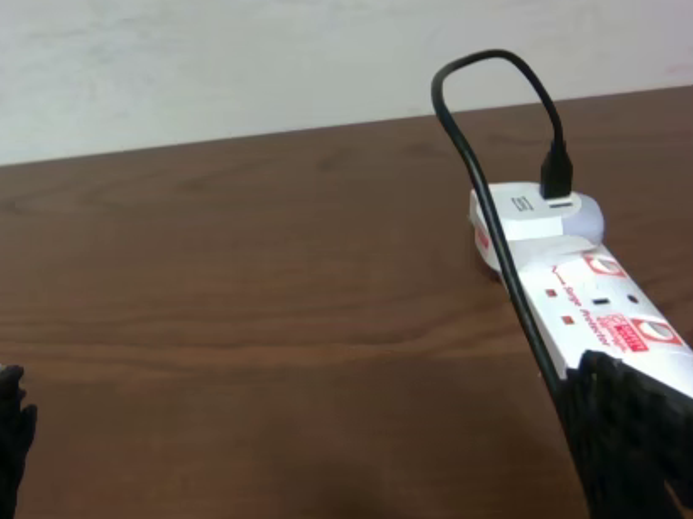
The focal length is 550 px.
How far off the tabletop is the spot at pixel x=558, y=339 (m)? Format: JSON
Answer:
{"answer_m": 0.02}
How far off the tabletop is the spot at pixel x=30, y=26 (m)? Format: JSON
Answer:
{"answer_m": 0.15}
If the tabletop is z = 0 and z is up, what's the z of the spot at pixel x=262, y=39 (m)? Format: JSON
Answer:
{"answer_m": 0.10}
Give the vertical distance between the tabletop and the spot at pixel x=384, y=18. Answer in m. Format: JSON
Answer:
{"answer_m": 0.11}
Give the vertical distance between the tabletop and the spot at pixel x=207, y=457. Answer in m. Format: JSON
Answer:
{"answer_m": 0.00}
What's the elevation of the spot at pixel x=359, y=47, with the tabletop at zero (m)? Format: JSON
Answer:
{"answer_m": 0.08}
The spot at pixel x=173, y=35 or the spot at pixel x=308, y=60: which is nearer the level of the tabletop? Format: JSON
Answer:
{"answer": "spot at pixel x=308, y=60"}
